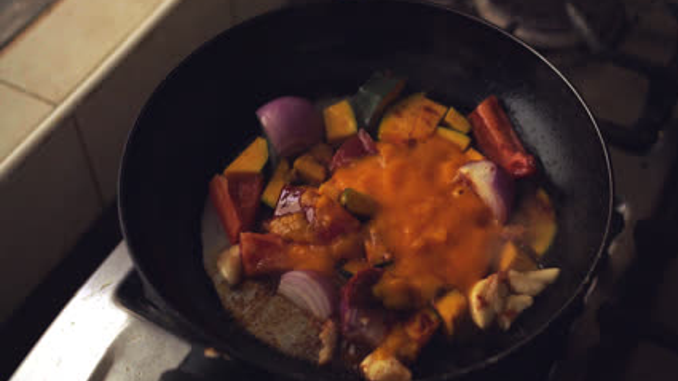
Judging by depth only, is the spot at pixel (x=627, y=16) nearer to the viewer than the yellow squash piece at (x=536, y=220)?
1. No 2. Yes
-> 1
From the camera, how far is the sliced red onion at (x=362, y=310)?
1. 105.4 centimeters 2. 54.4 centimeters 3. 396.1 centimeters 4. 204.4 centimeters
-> 2
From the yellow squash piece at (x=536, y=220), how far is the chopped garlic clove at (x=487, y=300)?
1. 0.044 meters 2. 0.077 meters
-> 2
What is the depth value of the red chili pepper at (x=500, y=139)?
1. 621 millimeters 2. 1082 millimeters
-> 1
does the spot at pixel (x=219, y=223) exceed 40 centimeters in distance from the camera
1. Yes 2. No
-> 1
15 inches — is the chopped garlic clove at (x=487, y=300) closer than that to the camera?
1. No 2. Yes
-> 1
